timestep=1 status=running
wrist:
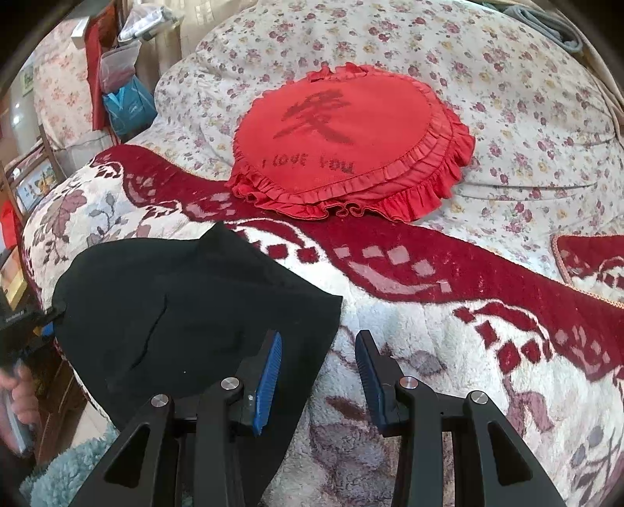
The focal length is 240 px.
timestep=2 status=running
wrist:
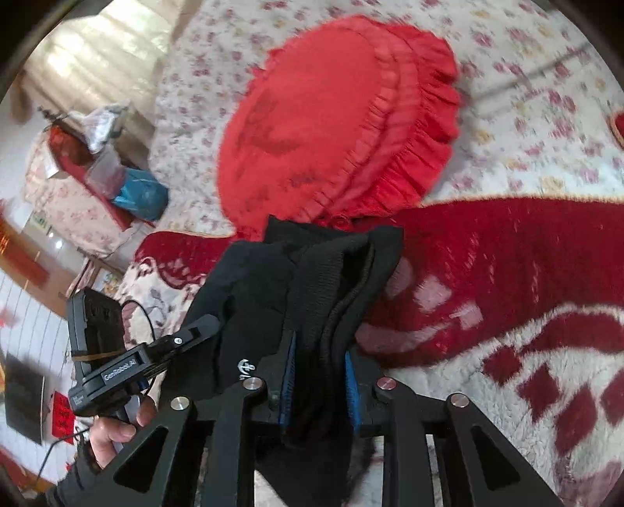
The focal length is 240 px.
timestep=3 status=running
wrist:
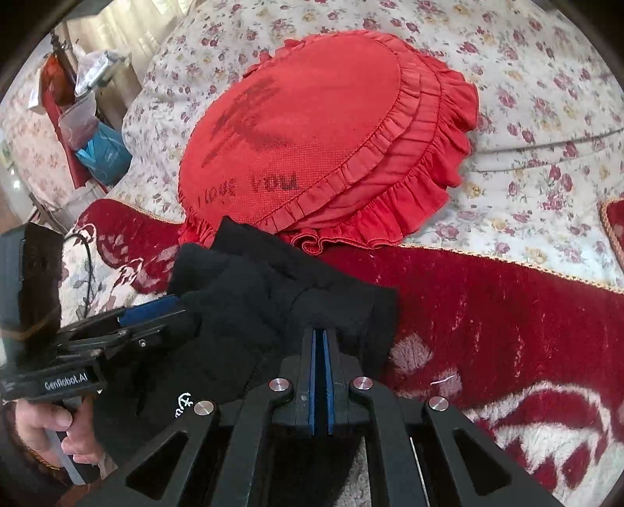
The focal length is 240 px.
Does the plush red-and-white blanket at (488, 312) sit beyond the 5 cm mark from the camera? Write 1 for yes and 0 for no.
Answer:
1
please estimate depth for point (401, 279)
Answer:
About 15.5 cm.
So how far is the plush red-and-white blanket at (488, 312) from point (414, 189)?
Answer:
About 12.7 cm.
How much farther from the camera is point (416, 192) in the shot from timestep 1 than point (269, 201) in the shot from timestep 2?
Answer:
4.0 cm.
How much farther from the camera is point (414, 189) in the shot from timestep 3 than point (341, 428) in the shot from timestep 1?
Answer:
5.8 cm.
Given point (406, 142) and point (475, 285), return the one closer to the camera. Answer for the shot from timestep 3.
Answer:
Point (475, 285).
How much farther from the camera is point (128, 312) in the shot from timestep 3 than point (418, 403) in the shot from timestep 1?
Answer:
7.8 cm.
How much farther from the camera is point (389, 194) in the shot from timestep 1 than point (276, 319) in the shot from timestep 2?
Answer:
16.2 cm.
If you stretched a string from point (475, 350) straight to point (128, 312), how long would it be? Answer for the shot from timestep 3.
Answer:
About 23.6 cm.
